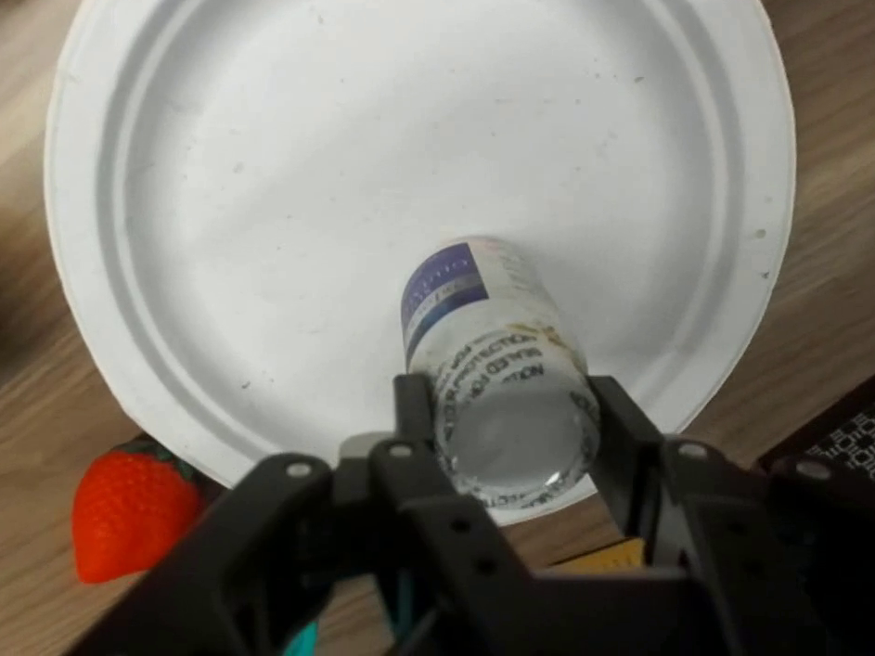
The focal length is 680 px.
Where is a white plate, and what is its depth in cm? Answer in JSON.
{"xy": [344, 156], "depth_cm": 20.9}
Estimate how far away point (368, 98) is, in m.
0.202
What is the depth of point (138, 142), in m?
0.192
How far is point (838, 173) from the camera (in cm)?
20.9
